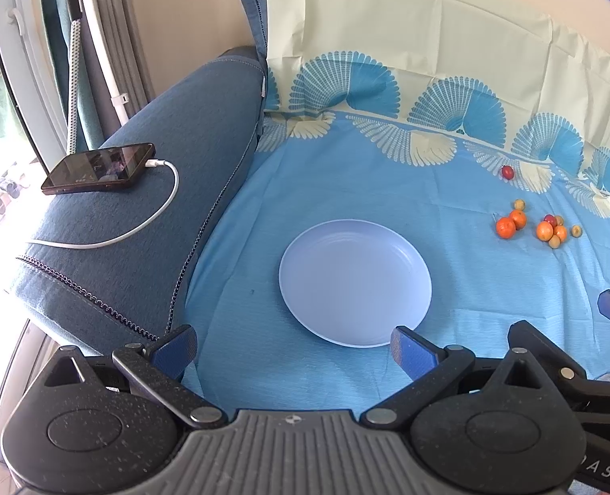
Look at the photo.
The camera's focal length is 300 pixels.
- How far does the camera sit from the spot at pixel (138, 185)? In meters, please. Leave out the unit.
= 0.285
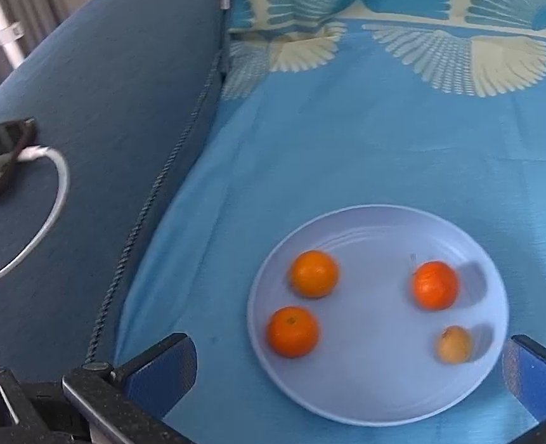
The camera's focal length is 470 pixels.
- How far does the camera sit from the spot at pixel (297, 151)? In meters, please. Leave out the unit.
= 0.496
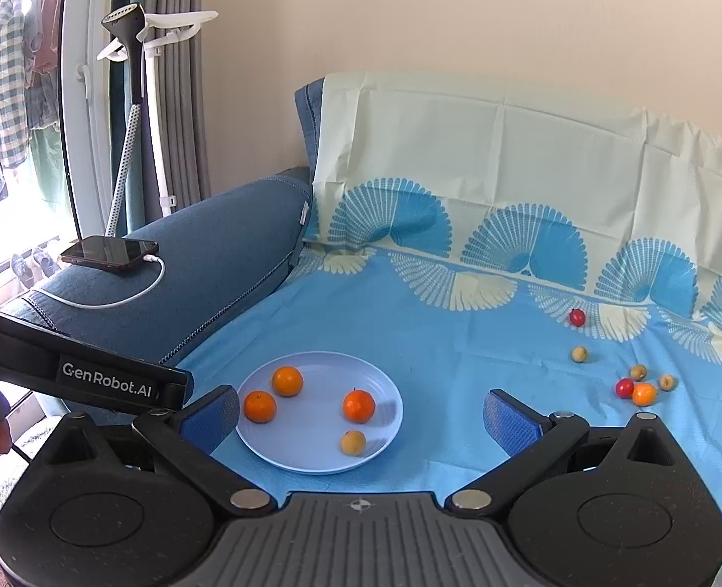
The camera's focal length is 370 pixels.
- How far does the camera sit from the spot at pixel (376, 403)? In meters, please. Leave out the unit.
= 0.437
